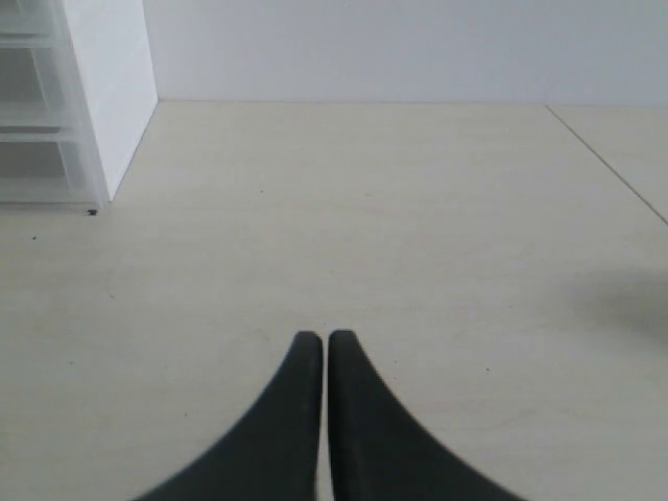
Between pixel (x=254, y=431) and pixel (x=509, y=266), the greater distance from the camera belongs to pixel (x=509, y=266).
Between pixel (x=94, y=79) and pixel (x=76, y=420), the greater distance from the camera belongs to pixel (x=94, y=79).
Between pixel (x=277, y=25) and pixel (x=76, y=209), the greater distance from the camera belongs to pixel (x=277, y=25).
